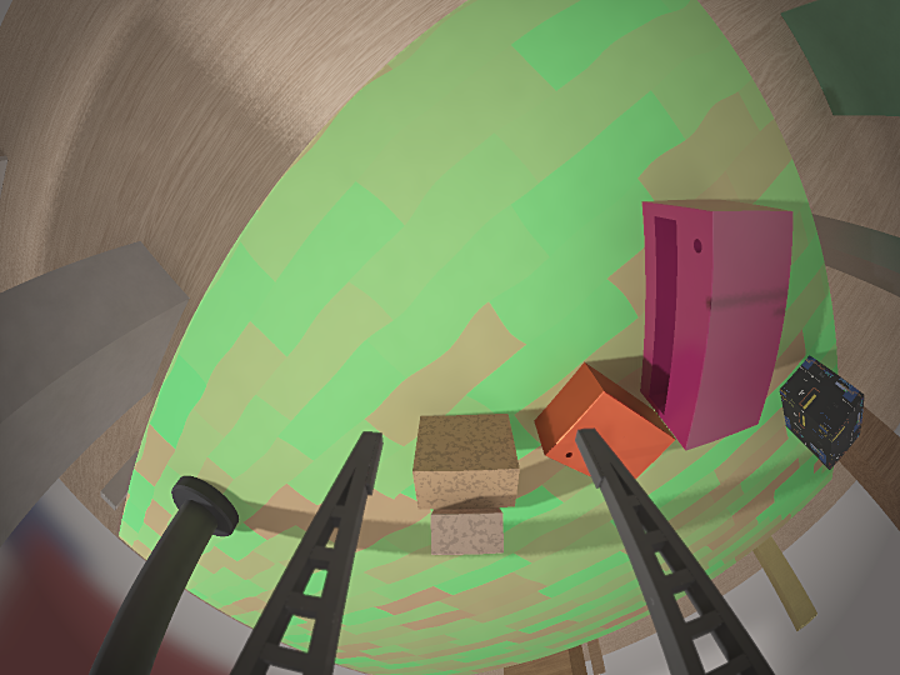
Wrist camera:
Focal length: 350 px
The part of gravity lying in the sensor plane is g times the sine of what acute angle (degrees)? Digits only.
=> 23
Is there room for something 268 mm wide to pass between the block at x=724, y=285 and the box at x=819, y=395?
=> No.
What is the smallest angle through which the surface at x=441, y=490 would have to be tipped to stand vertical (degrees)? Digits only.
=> 90
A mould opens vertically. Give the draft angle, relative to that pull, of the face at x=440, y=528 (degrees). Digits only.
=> 48
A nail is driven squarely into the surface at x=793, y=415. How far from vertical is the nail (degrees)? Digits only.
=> 90
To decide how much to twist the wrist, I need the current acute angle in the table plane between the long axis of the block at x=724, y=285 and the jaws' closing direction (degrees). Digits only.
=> 79
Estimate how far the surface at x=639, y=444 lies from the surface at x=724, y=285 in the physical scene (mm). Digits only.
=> 130
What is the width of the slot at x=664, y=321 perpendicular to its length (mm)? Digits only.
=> 25
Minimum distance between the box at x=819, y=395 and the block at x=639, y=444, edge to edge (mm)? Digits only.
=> 172
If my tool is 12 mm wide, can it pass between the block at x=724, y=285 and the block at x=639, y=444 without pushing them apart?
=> No.
